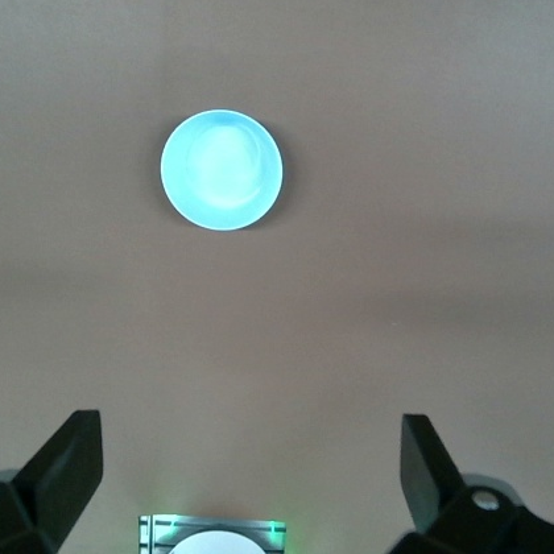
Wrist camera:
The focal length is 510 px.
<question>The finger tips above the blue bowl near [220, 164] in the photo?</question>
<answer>No.</answer>
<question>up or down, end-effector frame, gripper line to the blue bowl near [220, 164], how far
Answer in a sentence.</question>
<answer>In the gripper's own frame, the blue bowl's up/down displacement from the approach line is 9.5 centimeters up.</answer>
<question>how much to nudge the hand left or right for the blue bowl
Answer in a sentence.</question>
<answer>To be in line with the blue bowl, the fingertips should slide 5.8 centimeters left.</answer>
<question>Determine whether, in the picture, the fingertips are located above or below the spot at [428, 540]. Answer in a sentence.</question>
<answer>In the picture, the fingertips are above the spot at [428, 540].</answer>
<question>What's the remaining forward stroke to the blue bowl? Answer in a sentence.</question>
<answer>For the fingertips to be even with the blue bowl, the arm must advance 39.1 centimeters.</answer>
